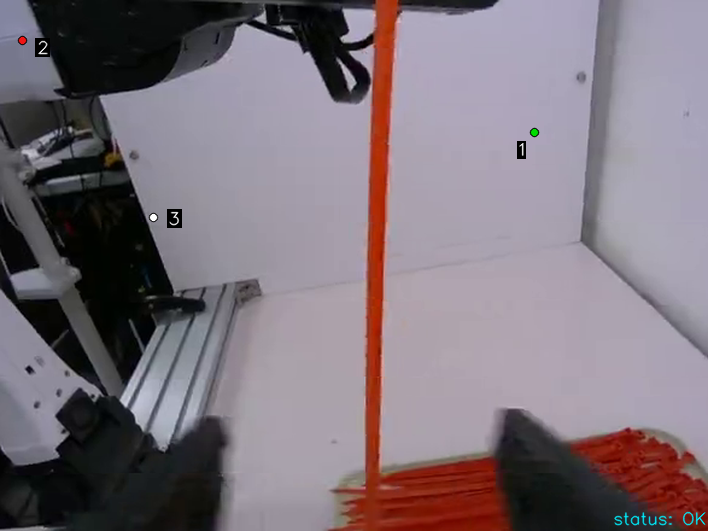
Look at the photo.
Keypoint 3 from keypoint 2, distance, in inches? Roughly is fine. 26 inches
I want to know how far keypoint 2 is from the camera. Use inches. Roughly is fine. 8 inches
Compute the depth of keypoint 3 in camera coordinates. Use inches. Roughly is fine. 32 inches
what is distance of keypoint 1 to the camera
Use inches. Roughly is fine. 31 inches
